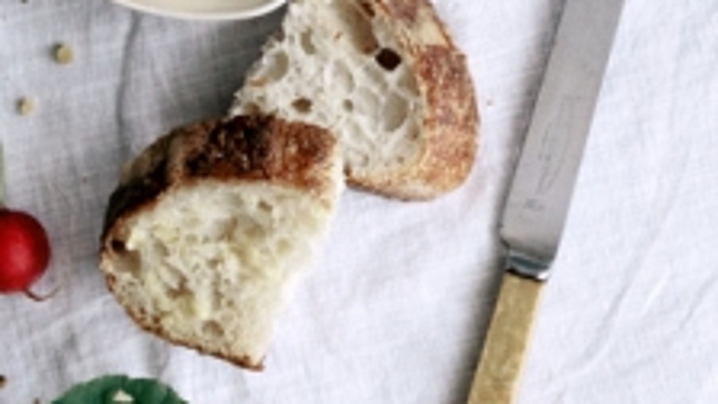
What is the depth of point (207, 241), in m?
1.038
